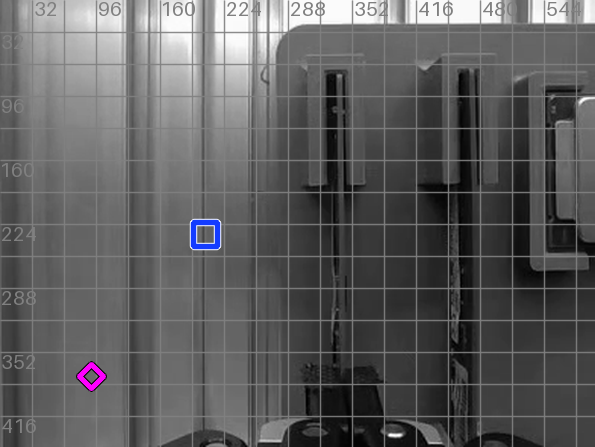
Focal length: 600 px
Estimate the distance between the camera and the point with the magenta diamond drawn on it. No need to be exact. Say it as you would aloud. twenty centimetres
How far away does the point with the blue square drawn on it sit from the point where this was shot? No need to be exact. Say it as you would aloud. nineteen centimetres
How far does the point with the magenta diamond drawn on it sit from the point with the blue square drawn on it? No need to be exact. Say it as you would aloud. six centimetres
